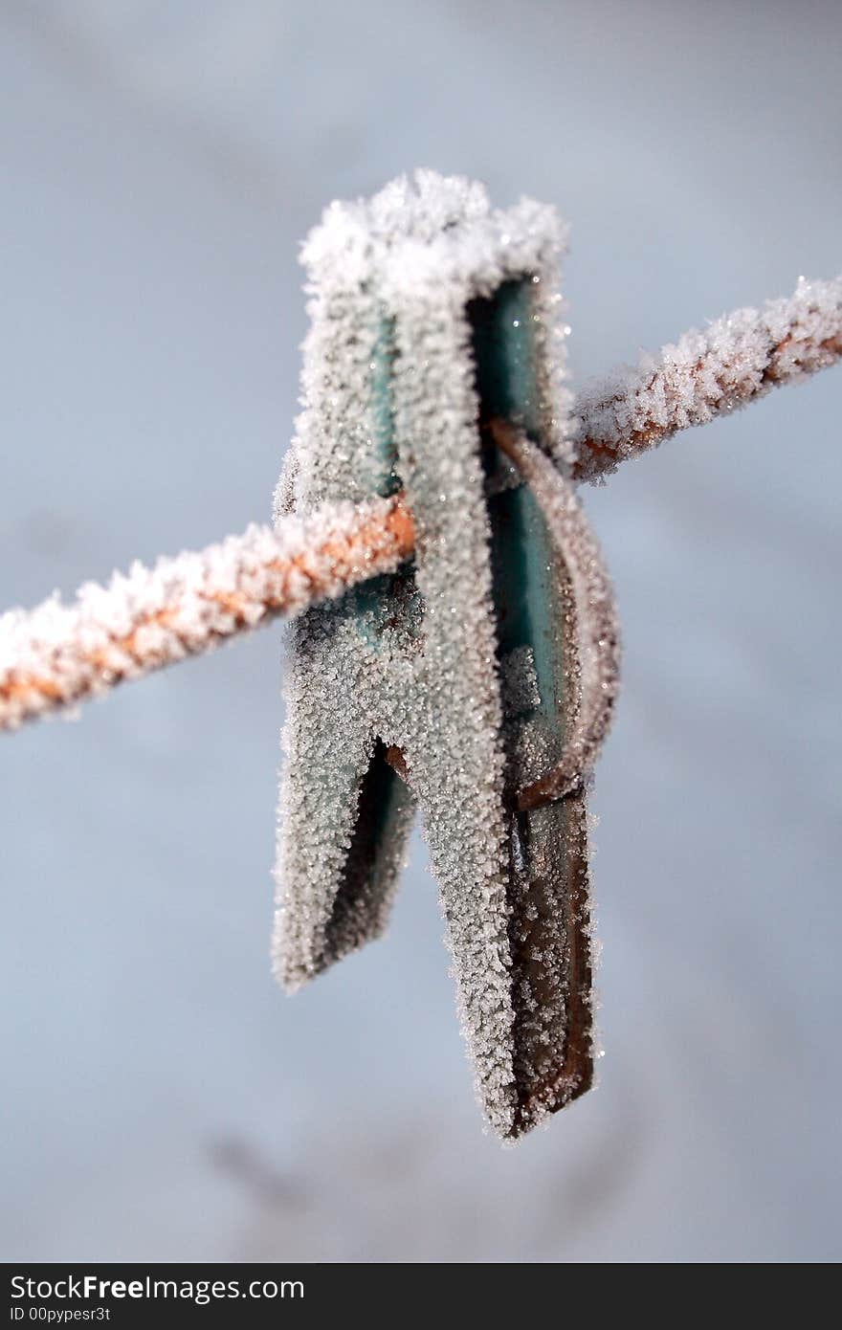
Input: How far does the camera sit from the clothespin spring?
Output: About 11.6 centimeters.
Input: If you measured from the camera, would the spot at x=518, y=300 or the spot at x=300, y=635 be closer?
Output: The spot at x=518, y=300.
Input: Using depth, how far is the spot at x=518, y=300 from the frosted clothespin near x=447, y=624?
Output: About 2.5 centimeters.
